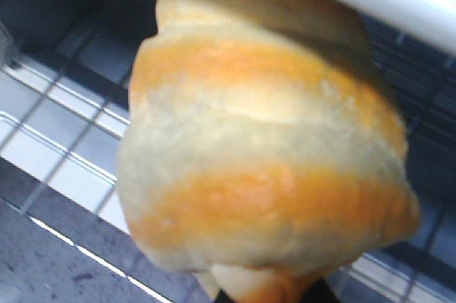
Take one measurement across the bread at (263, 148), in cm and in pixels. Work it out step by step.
Physical size ≈ 8.1 cm
Edge pixels: (131, 83), (417, 224)
Apparent size = √((417 − 131)² + (224 − 83)²) = 319 px
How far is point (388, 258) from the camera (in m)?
0.223
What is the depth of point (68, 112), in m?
0.235
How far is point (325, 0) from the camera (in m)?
0.115
